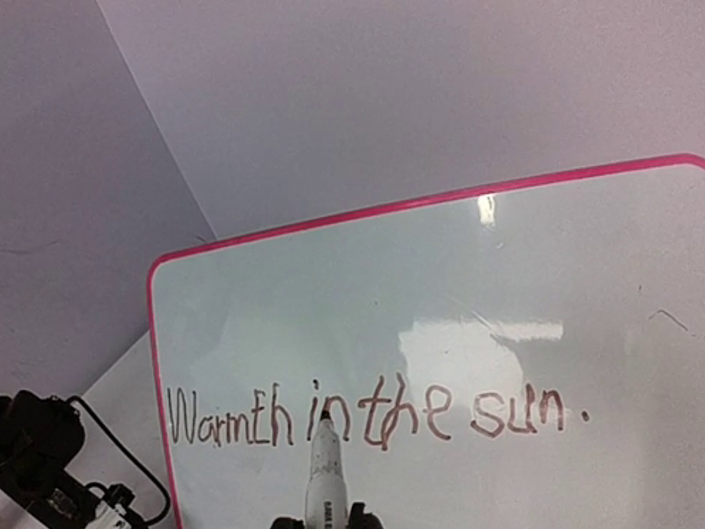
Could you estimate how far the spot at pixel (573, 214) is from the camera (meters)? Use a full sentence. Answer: The z-distance from the camera to the spot at pixel (573, 214) is 0.249 meters.
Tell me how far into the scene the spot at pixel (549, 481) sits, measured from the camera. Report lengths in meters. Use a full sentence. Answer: The z-distance from the camera to the spot at pixel (549, 481) is 0.243 meters.
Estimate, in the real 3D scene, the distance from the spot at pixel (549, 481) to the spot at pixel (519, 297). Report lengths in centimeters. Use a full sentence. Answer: Between the spot at pixel (549, 481) and the spot at pixel (519, 297), the distance is 10.6 centimeters.
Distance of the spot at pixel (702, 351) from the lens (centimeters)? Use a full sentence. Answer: In camera coordinates, the spot at pixel (702, 351) has a depth of 21.1 centimeters.
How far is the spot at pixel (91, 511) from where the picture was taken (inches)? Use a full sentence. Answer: Looking through the camera, the spot at pixel (91, 511) is about 14.1 inches away.
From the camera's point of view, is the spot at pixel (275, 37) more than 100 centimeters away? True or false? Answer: false
